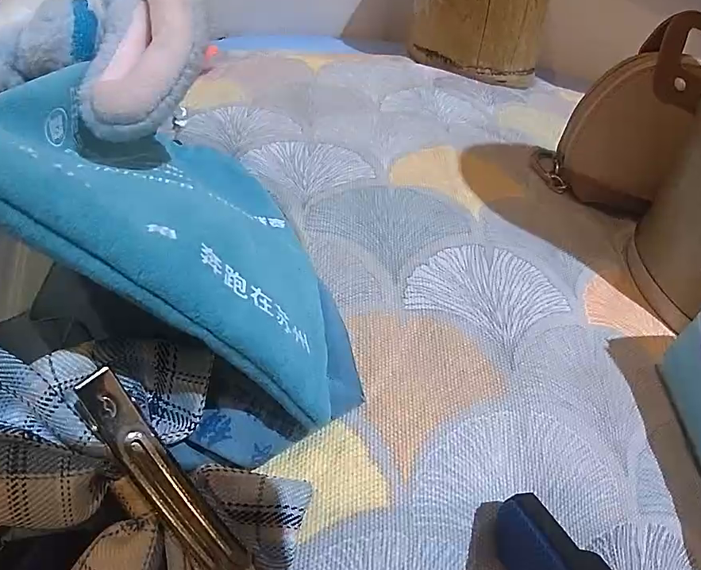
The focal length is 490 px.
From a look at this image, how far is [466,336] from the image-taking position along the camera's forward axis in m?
0.141

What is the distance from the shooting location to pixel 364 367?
13.0cm

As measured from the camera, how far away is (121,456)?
0.082 metres

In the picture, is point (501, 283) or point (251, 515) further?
point (501, 283)

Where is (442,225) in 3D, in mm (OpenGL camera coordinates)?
(33, 22, -175)

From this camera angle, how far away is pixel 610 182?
0.189 m

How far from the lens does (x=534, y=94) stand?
28.4cm

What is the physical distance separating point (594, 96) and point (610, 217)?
0.053 meters

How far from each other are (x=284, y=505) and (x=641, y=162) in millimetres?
189

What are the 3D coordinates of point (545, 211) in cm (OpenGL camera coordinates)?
(8.0, 3.2, -18.9)

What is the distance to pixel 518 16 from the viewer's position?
26.0 cm

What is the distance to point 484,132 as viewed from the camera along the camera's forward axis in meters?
0.232

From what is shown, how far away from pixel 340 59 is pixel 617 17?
0.819ft

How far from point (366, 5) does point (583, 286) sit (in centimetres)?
28.6

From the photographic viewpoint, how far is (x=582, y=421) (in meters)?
0.123

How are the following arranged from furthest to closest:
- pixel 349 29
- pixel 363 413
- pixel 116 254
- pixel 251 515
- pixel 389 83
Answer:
pixel 349 29 → pixel 389 83 → pixel 363 413 → pixel 251 515 → pixel 116 254

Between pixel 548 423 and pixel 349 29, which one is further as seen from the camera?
pixel 349 29

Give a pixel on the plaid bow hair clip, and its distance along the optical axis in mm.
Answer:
(121,491), 84 mm
